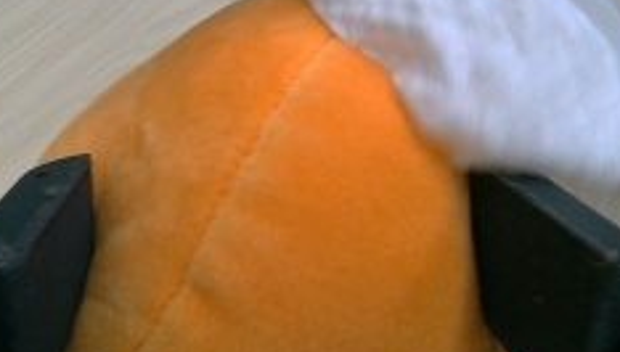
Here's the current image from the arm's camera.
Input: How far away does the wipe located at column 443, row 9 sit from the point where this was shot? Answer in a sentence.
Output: From where the picture was taken, the wipe located at column 443, row 9 is about 9.9 cm away.
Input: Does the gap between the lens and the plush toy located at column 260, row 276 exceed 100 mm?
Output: no
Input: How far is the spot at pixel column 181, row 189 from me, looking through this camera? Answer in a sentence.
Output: The range from the camera to the spot at pixel column 181, row 189 is 8.0 cm.
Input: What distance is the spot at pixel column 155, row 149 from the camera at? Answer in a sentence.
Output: The camera is separated from the spot at pixel column 155, row 149 by 8.6 cm.
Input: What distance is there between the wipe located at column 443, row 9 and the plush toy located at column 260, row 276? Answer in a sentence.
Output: Measured in 3D, the distance from the wipe located at column 443, row 9 to the plush toy located at column 260, row 276 is 5.5 cm.
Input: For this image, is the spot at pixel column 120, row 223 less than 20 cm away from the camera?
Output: yes
